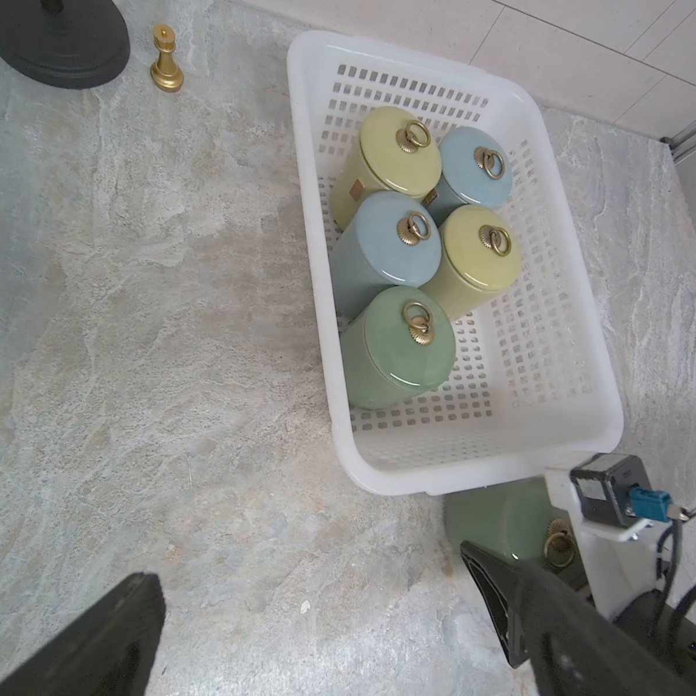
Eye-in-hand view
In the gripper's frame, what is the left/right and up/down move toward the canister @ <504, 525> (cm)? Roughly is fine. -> right by 12 centimetres and down by 15 centimetres
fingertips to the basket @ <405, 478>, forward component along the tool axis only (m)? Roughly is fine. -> approximately 0.13 metres
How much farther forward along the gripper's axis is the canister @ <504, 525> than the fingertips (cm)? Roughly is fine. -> approximately 14 centimetres
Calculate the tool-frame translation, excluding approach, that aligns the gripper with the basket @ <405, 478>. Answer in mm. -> right by 39 millimetres and down by 89 millimetres
